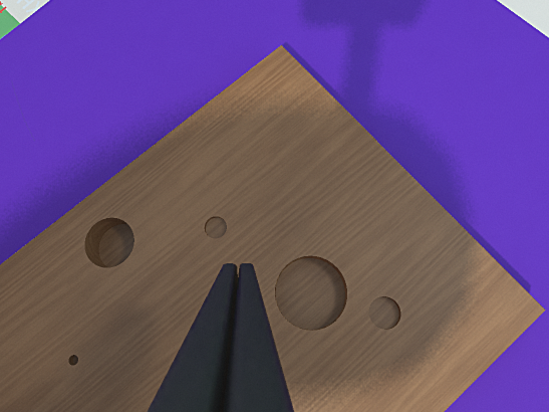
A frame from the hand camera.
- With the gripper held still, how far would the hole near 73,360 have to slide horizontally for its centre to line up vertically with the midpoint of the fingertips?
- approximately 8.6 cm
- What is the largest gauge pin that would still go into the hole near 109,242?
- approximately 2.3 cm
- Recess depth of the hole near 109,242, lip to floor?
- approximately 1.7 cm
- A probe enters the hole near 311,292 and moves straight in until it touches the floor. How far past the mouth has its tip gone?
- approximately 0.9 cm
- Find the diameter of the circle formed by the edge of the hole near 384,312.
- approximately 1.4 cm
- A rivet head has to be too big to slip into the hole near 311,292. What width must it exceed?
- approximately 3.2 cm
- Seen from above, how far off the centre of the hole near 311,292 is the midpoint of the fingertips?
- approximately 2.3 cm
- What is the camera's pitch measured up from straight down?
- approximately 13 deg
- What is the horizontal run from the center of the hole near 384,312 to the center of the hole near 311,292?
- approximately 3.3 cm
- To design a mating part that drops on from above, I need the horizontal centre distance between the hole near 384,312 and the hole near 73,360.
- approximately 13.8 cm
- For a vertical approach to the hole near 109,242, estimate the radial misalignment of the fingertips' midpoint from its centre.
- approximately 7.4 cm
